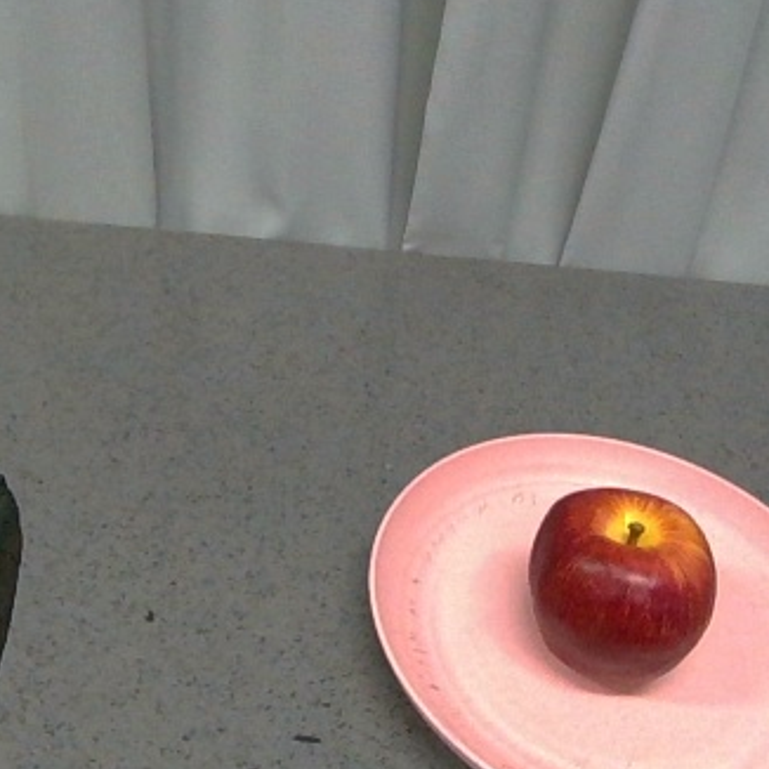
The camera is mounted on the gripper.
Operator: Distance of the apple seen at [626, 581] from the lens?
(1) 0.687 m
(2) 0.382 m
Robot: 2
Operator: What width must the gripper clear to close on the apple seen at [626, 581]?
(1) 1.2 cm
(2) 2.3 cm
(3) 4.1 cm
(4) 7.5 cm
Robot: 4
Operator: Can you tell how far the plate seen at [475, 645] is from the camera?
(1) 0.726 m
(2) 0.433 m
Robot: 2
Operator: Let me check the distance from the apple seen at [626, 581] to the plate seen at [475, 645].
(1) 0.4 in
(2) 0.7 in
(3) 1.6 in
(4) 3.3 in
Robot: 4
